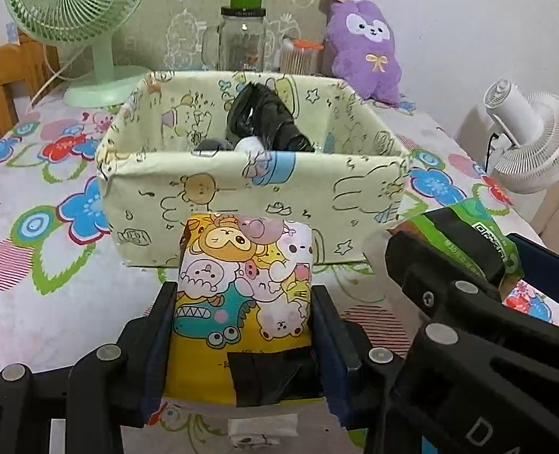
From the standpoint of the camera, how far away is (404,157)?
19.4cm

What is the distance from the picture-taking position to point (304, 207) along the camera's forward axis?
7.92 inches

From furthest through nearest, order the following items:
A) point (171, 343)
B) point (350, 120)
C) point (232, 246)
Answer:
point (350, 120) → point (232, 246) → point (171, 343)

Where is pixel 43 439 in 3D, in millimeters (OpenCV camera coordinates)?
(-53, 53, 51)

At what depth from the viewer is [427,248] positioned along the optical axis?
0.10 m

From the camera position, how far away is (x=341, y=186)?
0.633 ft

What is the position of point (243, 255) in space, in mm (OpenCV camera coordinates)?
(-13, 10, 118)

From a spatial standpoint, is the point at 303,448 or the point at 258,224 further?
the point at 303,448

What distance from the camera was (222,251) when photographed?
0.380 ft

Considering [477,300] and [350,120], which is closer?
[477,300]

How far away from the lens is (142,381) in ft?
0.22

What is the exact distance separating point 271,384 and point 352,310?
0.473 feet

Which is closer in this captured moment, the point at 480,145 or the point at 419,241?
the point at 419,241

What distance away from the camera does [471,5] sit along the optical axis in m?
0.56

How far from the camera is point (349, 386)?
7.2cm

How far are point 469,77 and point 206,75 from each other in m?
0.75

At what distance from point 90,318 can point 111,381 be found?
0.15m

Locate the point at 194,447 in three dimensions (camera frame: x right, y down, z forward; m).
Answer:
(-0.041, 0.120, 0.144)

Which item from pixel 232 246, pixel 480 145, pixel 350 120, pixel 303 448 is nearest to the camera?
pixel 232 246

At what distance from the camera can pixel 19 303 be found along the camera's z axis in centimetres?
18.2

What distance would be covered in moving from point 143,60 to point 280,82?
0.42 meters

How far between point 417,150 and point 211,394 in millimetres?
425

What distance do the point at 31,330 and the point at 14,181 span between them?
0.20 metres
